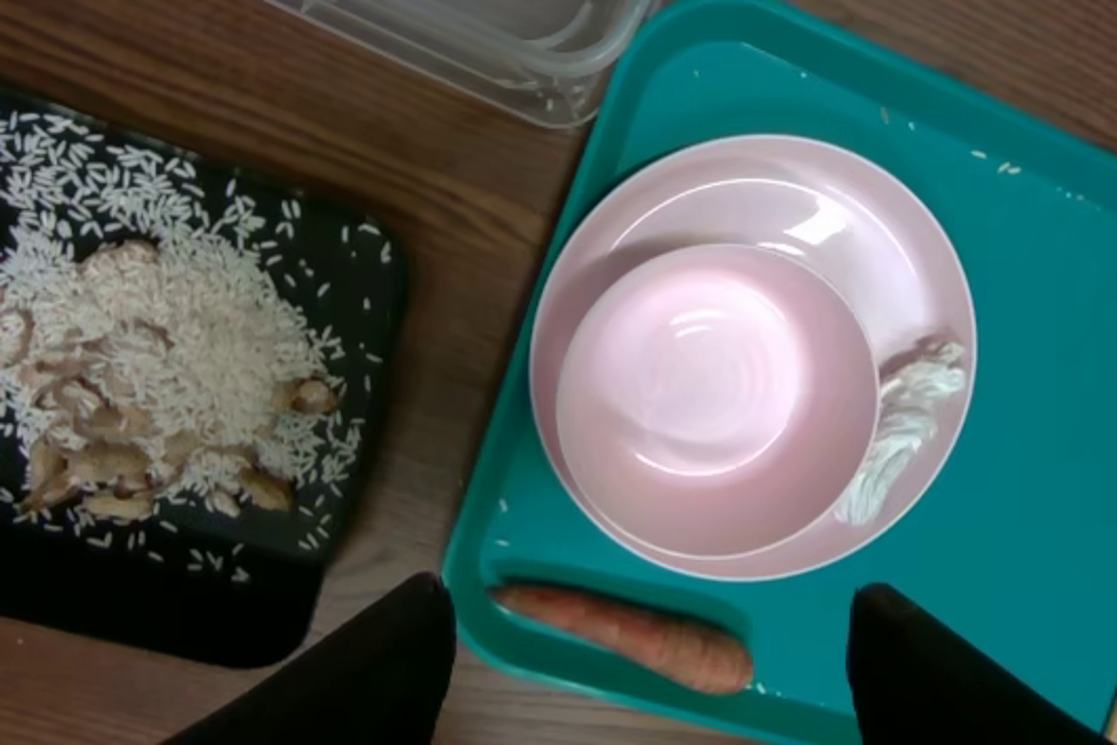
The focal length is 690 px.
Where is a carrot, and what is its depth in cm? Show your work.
Position in the image: (619, 632)
Edges: (509, 585), (751, 676)
Apparent size = √((751 - 509)² + (676 - 585)²) = 259 px
Real size ≈ 11.7 cm
Depth = focal length × real size / apparent size = 690 × 11.7 / 259 = 31.2 cm
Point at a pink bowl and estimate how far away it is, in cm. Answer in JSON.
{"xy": [714, 388], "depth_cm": 29.2}
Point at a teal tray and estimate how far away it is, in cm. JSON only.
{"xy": [1073, 304], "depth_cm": 31.0}
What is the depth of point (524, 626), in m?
0.313
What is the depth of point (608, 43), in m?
0.259
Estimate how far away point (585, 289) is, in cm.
27.0
